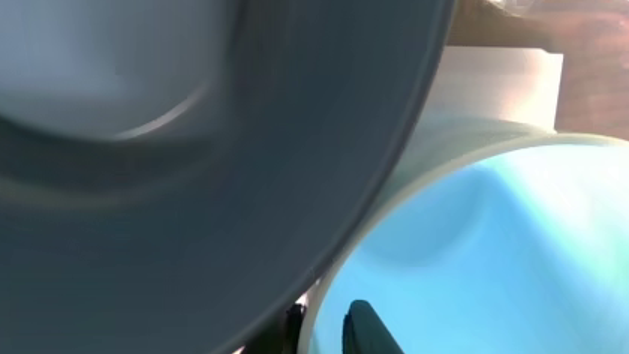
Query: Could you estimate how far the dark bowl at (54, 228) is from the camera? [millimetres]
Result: Roughly 120 mm.
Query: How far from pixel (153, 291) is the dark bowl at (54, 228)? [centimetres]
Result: They're about 4.0 cm apart.
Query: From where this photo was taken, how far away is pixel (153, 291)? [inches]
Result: Roughly 3.9 in.
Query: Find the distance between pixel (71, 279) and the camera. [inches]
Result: It's 4.2 in away.
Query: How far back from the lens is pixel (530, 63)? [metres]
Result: Its depth is about 0.153 m.
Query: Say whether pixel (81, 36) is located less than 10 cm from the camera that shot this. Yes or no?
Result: No
